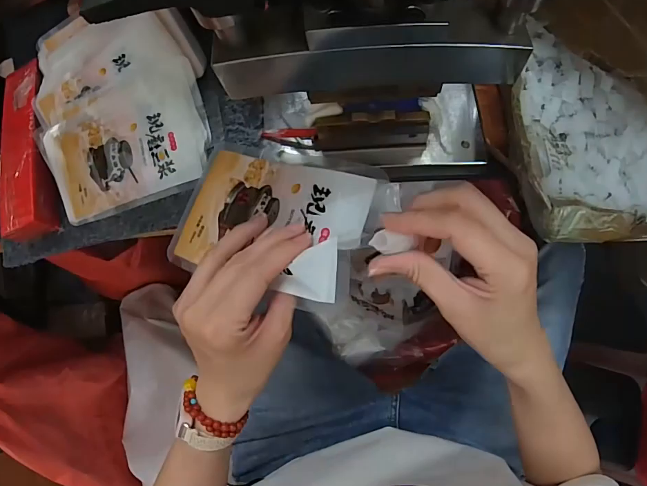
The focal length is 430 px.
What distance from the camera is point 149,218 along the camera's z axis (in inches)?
16.24

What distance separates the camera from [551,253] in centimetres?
54.5

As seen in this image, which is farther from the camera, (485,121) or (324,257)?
(485,121)

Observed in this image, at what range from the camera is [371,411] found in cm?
49.5

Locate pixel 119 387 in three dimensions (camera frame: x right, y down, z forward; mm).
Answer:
(-450, 320, 828)

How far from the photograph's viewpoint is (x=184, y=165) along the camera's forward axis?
417 millimetres

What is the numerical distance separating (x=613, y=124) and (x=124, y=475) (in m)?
0.99

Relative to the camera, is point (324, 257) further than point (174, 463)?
No

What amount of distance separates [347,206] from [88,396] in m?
0.70

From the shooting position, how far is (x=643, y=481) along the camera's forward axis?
1.814 feet

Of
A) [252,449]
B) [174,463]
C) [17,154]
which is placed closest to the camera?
[174,463]

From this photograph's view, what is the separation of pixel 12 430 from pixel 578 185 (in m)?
0.74

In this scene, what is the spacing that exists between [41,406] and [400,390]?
0.54 meters

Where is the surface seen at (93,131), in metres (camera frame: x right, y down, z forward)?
(-0.254, -0.127, 0.414)

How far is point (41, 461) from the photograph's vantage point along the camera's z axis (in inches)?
18.85

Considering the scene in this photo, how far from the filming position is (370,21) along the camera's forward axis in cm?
21.7

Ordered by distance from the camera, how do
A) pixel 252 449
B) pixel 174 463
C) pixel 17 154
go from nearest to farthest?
pixel 174 463
pixel 17 154
pixel 252 449

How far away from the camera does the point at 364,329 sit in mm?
557

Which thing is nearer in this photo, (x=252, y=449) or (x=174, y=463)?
(x=174, y=463)

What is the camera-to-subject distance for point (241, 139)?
41.9 cm

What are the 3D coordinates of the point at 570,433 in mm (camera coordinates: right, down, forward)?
(203, 149, 276)

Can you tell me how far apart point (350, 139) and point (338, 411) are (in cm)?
32.0

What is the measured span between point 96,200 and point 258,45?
27.6 cm
